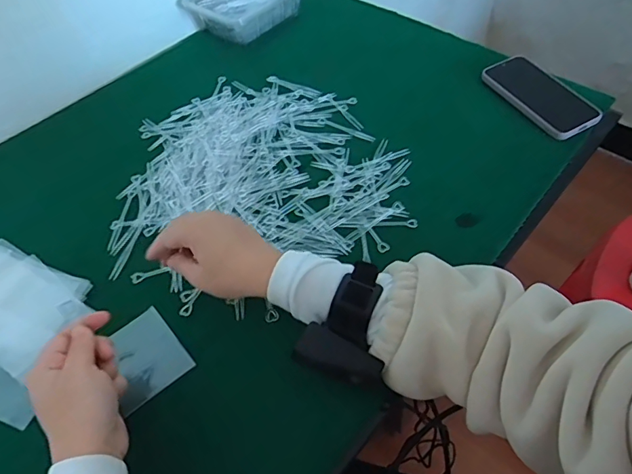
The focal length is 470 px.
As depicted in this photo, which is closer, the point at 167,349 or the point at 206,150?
the point at 167,349

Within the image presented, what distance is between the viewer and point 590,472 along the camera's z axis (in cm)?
27.1

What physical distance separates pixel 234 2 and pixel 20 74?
33.4cm

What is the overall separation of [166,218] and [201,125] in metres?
0.148

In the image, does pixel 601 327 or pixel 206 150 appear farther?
pixel 206 150

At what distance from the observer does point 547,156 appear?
0.549 meters

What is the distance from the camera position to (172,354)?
0.452m

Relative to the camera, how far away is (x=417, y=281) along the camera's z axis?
37.8cm

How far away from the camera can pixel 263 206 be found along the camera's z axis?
53.7cm

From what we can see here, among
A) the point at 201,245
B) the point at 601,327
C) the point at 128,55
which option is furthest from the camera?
the point at 128,55

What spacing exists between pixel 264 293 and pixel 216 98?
1.200 ft

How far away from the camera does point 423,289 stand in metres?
0.370

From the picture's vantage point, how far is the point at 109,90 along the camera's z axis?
768mm

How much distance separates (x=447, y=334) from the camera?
0.351 m

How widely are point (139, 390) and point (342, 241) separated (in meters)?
0.237

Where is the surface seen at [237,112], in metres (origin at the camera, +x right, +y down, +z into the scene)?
(-0.102, -0.167, 0.636)

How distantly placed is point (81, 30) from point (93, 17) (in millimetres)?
26

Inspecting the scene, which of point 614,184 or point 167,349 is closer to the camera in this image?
point 167,349

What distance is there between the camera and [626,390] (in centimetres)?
26.0

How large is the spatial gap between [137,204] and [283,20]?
0.399 meters

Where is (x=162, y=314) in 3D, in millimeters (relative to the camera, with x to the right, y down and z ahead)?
(-147, 76, 473)

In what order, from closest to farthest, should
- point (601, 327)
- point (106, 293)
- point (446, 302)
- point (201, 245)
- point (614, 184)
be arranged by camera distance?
1. point (601, 327)
2. point (446, 302)
3. point (201, 245)
4. point (106, 293)
5. point (614, 184)

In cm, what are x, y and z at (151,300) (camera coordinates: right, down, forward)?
(-16.1, 6.3, 48.4)
